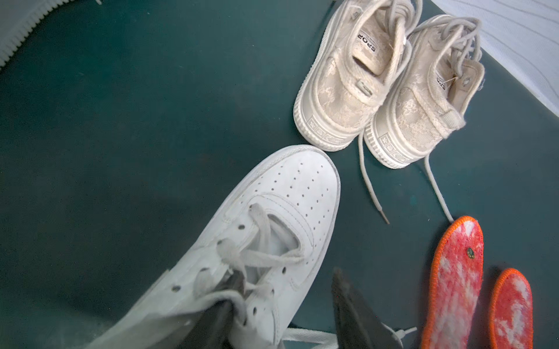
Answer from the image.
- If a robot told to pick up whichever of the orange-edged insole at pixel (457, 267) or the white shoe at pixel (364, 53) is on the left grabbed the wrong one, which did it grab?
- the orange-edged insole
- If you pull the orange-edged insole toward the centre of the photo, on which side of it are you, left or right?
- left
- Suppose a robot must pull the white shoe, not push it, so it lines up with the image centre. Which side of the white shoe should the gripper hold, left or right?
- left
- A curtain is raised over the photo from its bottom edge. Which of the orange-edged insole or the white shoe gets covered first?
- the orange-edged insole
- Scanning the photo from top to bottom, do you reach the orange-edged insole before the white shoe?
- no
